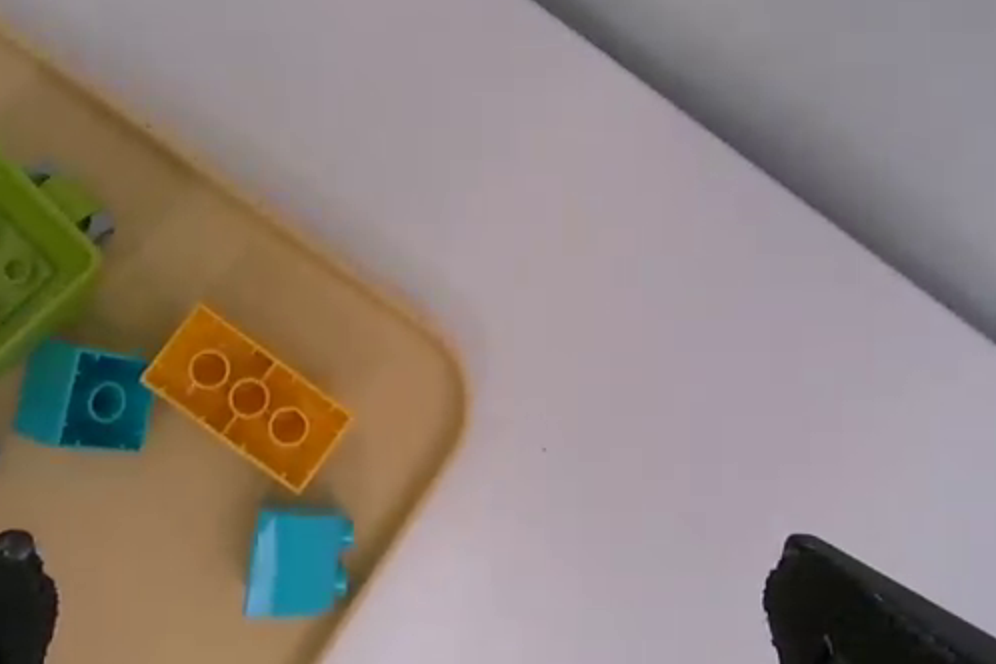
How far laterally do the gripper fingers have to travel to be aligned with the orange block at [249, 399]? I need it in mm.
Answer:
left by 52
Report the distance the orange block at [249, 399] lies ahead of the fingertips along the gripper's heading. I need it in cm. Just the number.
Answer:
15.0
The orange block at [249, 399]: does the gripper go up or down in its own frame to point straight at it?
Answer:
down
